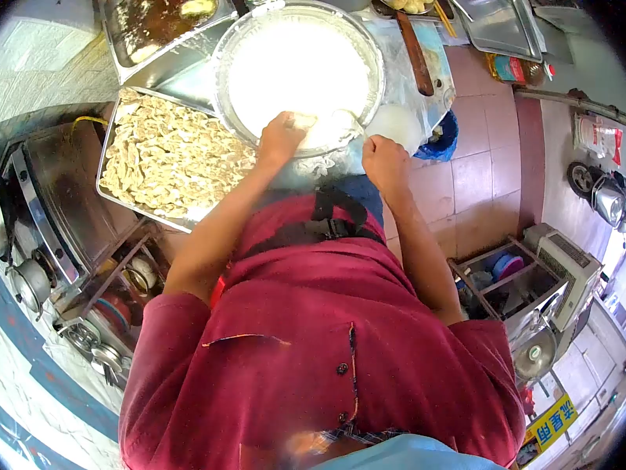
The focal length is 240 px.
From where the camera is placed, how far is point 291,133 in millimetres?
445

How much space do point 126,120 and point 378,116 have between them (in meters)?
0.692

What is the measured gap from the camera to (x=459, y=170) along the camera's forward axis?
139.8cm

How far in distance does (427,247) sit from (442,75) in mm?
562

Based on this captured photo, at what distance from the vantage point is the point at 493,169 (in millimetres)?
1421

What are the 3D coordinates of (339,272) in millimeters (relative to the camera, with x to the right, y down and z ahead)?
(34, 47, 298)

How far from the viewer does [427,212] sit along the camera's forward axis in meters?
1.520

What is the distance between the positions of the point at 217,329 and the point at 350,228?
0.237 meters

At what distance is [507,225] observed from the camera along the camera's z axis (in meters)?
1.659

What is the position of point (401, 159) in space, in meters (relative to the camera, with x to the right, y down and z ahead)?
(0.158, -0.134, 0.393)

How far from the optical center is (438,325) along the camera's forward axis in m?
0.242

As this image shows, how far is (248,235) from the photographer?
0.402 metres

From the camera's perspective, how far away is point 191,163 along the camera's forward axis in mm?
554

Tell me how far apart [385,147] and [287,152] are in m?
0.179

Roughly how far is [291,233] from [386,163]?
0.673ft

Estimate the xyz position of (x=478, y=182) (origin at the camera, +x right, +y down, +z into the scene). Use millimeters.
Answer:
(1246, -403, 1459)

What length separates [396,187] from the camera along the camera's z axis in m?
0.395
